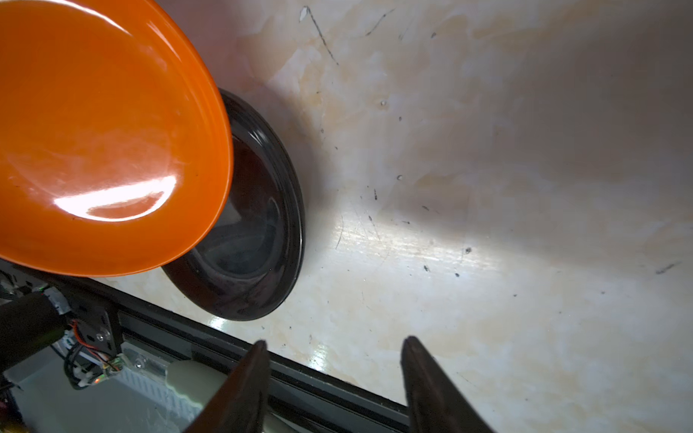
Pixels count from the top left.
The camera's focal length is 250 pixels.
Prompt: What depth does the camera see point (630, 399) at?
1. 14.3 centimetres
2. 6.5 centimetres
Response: 1.

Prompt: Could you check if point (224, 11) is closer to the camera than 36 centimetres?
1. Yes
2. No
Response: 1.

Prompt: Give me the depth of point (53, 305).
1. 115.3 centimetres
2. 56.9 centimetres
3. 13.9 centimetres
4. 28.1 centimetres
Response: 4.

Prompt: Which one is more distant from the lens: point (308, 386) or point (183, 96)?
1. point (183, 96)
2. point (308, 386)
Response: 2.

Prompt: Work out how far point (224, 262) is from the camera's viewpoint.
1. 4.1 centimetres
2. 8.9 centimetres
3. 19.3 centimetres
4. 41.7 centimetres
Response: 3.

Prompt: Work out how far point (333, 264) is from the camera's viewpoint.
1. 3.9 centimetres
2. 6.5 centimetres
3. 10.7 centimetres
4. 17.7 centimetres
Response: 4.

